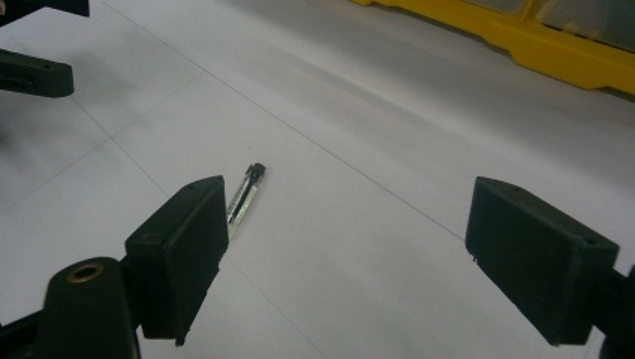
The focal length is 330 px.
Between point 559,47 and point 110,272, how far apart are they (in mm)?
273

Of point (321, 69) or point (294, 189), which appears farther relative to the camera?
point (321, 69)

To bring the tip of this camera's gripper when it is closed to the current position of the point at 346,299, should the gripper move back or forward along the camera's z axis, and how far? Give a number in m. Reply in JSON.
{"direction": "forward", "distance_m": 0.056}

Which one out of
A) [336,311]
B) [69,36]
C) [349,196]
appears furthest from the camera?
[69,36]

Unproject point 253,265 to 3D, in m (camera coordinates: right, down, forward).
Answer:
(-0.036, 0.049, 0.183)

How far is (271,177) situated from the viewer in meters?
0.214

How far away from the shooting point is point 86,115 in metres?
0.262

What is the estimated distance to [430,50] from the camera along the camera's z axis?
263 mm

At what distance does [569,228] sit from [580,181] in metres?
0.157

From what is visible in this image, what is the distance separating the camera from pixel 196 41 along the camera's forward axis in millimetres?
303

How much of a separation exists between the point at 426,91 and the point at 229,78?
0.157 metres

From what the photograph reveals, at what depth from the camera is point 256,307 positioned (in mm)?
171

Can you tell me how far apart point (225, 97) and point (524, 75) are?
0.743 ft

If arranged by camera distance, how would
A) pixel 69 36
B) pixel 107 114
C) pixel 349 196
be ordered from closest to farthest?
pixel 349 196 → pixel 107 114 → pixel 69 36

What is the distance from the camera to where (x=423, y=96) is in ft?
0.778

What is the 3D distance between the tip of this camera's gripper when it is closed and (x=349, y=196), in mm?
89

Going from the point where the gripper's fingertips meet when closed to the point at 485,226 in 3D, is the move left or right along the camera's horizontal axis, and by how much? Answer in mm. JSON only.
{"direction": "right", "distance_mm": 38}

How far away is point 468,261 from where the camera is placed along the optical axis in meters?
0.172

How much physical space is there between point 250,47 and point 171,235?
0.261 meters

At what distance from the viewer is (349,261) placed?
18.0 centimetres

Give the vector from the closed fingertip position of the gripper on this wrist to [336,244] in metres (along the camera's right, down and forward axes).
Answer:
(0.002, 0.031, 0.073)

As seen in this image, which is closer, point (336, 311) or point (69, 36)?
point (336, 311)

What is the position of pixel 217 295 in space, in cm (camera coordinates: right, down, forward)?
(-5.4, 6.3, 17.6)

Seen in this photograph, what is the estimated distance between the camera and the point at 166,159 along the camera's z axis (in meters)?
0.231

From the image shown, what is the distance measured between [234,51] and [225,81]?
3.9 centimetres

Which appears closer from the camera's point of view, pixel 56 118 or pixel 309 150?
pixel 309 150

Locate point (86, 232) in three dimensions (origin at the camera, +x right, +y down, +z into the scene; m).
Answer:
(-0.146, 0.034, 0.205)
